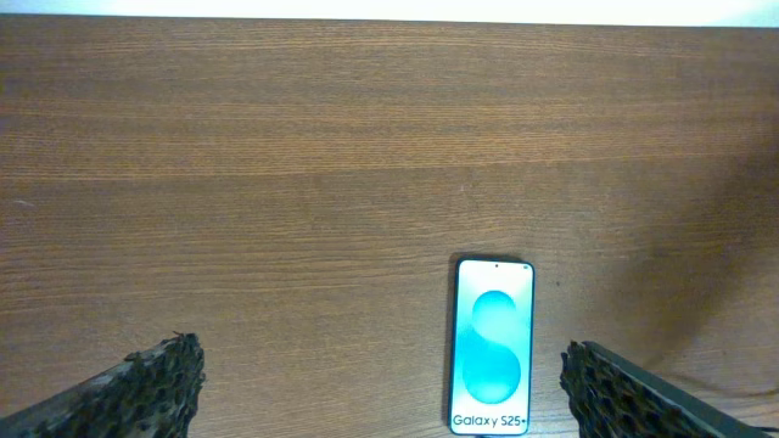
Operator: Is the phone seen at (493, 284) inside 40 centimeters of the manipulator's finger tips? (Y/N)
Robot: Y.
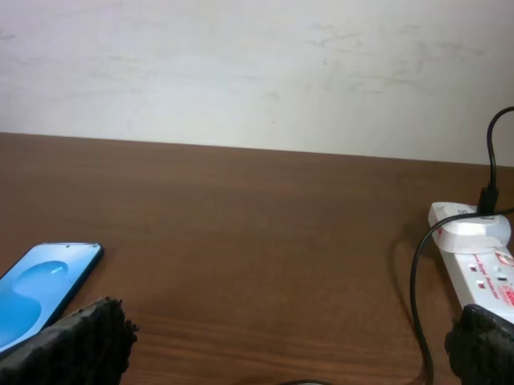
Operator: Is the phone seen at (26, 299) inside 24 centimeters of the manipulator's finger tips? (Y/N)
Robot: N.
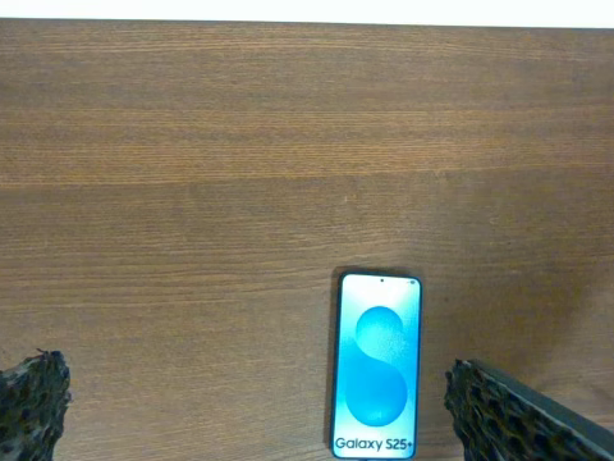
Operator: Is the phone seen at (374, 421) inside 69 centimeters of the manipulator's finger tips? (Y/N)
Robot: Y.
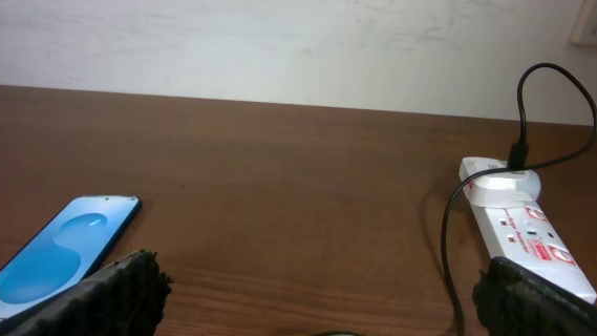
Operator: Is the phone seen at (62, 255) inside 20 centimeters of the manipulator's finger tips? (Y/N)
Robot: N.
